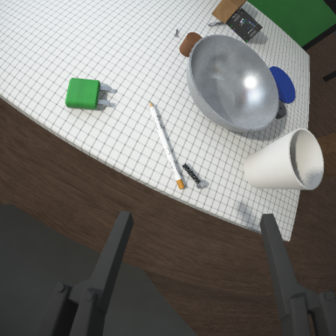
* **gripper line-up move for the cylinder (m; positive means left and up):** [0.023, 0.089]
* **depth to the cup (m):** 0.273
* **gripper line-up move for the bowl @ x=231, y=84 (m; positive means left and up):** [-0.056, 0.013]
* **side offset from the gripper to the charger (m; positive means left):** 0.155
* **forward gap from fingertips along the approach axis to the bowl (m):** 0.315
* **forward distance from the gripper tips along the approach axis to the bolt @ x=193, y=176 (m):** 0.162
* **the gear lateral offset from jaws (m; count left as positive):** -0.167
